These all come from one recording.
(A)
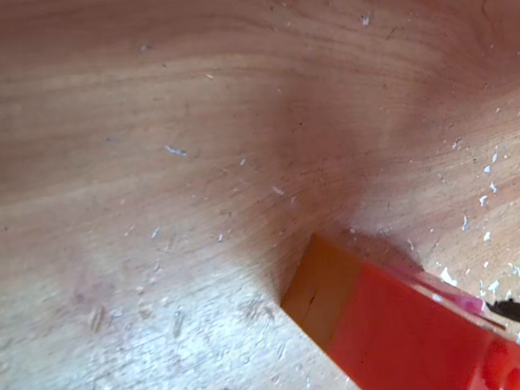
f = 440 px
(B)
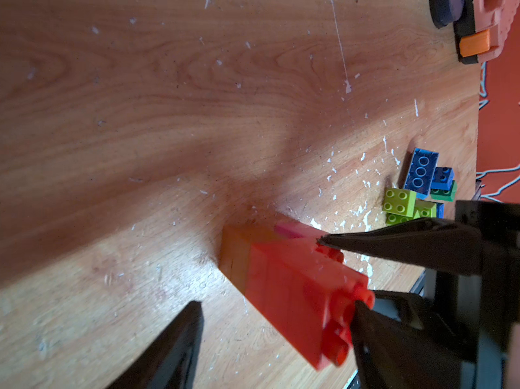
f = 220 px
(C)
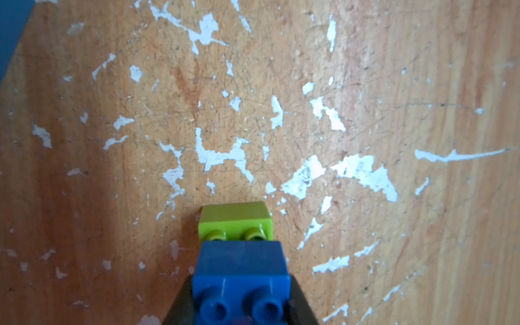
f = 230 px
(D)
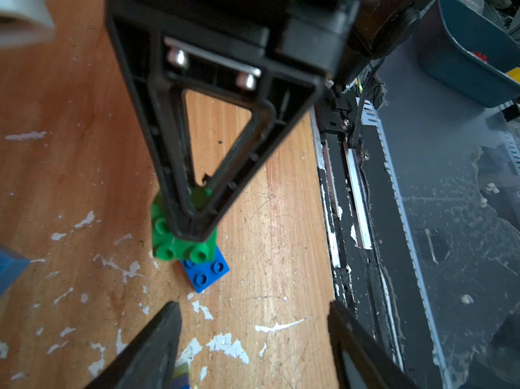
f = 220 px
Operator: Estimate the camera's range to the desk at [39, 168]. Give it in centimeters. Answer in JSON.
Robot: {"estimate_cm": 17.9}
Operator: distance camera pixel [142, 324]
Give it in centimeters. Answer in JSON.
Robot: {"estimate_cm": 17.3}
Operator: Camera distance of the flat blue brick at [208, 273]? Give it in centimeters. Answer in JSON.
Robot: {"estimate_cm": 18.4}
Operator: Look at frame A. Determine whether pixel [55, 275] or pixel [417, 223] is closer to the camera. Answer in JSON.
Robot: {"estimate": "pixel [55, 275]"}
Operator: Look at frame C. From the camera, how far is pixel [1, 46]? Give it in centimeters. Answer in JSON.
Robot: {"estimate_cm": 8.2}
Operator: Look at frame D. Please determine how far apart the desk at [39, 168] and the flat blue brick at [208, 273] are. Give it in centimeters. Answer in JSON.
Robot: {"estimate_cm": 16.6}
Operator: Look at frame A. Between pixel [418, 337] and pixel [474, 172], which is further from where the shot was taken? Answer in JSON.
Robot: {"estimate": "pixel [474, 172]"}
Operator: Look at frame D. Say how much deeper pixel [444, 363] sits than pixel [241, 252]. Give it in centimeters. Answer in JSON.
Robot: {"estimate_cm": 4.0}
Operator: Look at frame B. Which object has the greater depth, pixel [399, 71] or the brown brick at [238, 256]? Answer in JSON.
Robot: {"estimate": "pixel [399, 71]"}
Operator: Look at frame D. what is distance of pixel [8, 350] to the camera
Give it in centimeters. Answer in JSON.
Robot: {"estimate_cm": 14.5}
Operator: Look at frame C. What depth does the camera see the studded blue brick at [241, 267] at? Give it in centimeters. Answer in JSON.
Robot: {"estimate_cm": 8.0}
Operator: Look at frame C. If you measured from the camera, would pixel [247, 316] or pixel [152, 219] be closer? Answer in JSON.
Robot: {"estimate": "pixel [247, 316]"}
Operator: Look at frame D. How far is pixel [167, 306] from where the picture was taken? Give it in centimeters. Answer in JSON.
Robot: {"estimate_cm": 8.8}
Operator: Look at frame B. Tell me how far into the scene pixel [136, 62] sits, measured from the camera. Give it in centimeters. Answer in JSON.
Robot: {"estimate_cm": 11.8}
